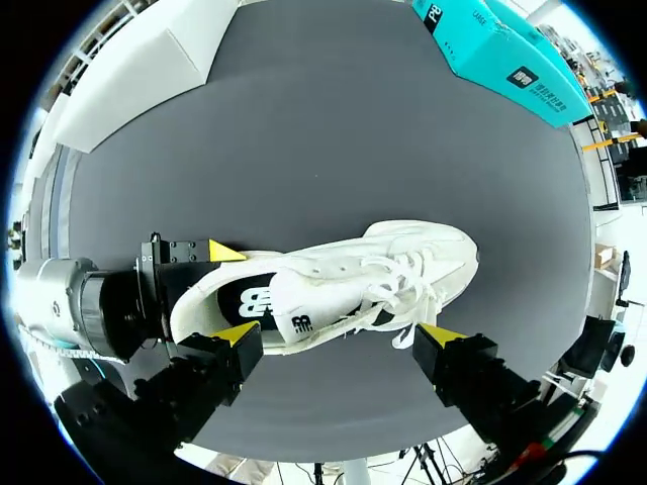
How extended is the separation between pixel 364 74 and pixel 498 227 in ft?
0.955

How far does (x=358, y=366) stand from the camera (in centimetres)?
23.6

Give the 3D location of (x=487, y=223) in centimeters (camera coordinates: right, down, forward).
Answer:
(20.9, -3.5, 24.4)

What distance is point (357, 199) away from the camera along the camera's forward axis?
0.743 ft

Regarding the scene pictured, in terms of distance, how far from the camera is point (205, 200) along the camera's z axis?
21.1 centimetres

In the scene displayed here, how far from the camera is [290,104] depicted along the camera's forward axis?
0.214 metres

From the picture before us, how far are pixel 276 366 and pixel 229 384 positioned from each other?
192mm

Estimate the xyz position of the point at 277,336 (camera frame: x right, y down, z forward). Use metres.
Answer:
(-0.054, 0.077, 0.169)

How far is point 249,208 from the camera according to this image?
0.711 feet

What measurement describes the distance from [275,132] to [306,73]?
0.349ft

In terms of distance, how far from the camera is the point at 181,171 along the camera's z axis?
20.5cm

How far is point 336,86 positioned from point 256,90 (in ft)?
0.349

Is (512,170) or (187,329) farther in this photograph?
(512,170)

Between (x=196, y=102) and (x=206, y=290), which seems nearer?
(x=206, y=290)

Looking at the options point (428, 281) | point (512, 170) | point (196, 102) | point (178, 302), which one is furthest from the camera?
point (512, 170)

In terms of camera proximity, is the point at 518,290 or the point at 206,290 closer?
the point at 206,290

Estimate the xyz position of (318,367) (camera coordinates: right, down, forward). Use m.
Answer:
(-0.024, 0.146, 0.232)

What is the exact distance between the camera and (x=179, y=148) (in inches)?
7.97

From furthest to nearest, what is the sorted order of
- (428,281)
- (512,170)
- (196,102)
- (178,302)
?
(512,170)
(196,102)
(428,281)
(178,302)

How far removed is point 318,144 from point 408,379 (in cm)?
32.3

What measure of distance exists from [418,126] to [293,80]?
0.176 meters

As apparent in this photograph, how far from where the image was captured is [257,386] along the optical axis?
8.92 inches

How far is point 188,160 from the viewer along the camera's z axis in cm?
20.5
